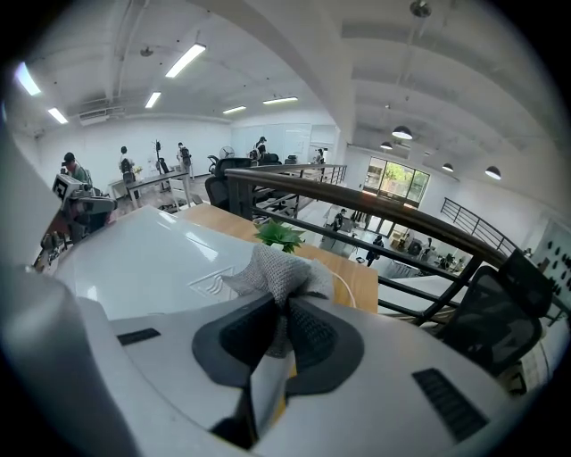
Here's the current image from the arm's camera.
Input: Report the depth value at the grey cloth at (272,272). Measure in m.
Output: 0.108 m.
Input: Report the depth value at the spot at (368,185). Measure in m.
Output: 6.212 m.
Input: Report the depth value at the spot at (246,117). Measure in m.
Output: 4.798 m.
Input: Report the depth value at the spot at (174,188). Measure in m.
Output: 1.402 m.
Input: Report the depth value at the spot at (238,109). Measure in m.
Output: 4.318 m.
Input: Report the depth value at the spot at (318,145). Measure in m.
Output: 4.551 m.
